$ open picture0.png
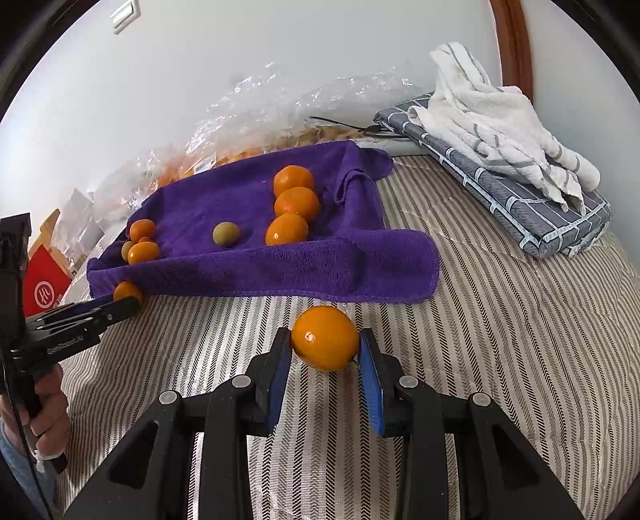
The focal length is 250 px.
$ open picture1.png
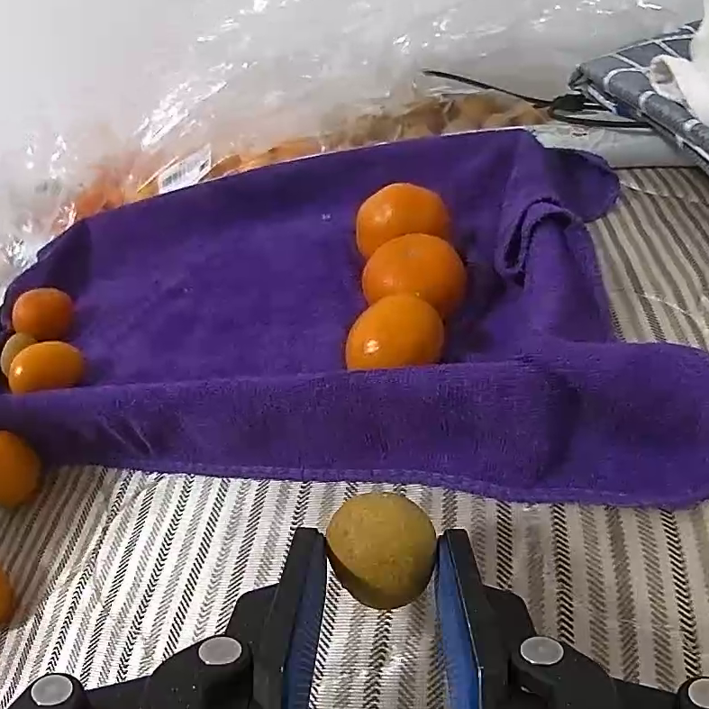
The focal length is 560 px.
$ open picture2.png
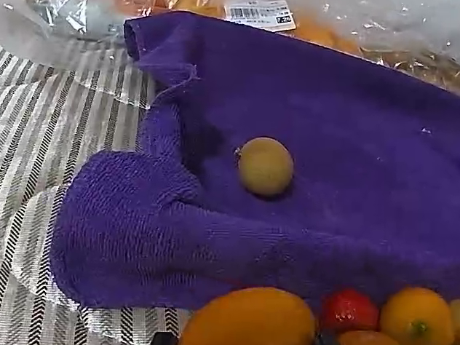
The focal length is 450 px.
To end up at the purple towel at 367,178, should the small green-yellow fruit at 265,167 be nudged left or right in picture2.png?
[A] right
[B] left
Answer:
[A] right
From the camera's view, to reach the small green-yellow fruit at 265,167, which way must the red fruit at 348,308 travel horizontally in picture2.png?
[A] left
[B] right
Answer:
[A] left
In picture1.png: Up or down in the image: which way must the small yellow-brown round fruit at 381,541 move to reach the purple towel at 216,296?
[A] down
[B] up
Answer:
[B] up
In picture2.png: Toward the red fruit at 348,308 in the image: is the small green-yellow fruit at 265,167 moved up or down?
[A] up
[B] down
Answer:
[B] down
